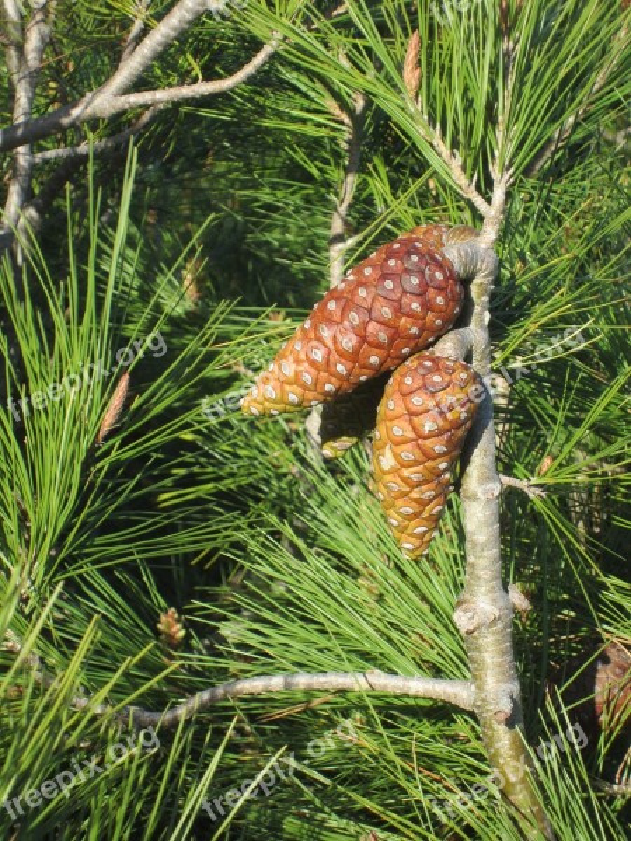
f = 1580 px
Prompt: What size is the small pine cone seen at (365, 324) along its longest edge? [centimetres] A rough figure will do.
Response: 9 cm, roughly.

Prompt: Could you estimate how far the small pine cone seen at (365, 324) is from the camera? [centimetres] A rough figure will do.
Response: Around 51 cm.

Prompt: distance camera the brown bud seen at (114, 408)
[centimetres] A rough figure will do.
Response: I'd say 59 cm.

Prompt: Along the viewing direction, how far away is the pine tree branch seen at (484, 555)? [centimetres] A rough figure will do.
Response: Its depth is about 55 cm.

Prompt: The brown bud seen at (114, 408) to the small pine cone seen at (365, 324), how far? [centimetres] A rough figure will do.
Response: Close to 12 cm.

